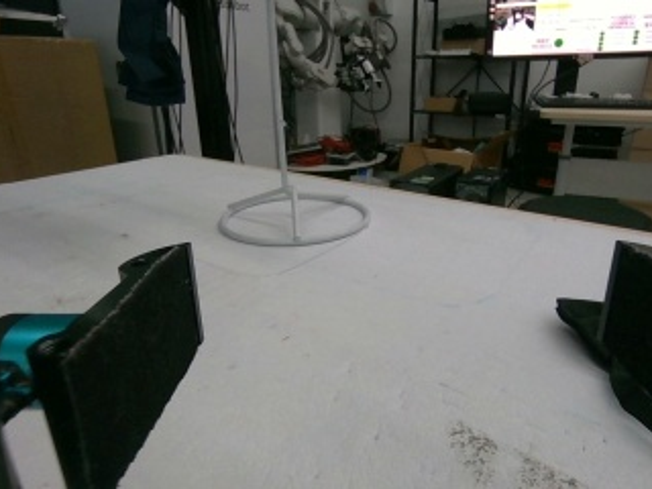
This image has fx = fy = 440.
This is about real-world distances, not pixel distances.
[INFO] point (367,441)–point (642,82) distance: 108.4in
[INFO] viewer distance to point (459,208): 17.0in
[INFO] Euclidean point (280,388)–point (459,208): 11.5in
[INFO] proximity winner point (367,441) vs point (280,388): point (367,441)
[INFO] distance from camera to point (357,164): 117.2in
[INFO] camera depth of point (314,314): 10.2in
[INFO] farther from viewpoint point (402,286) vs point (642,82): point (642,82)
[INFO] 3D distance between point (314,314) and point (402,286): 2.5in
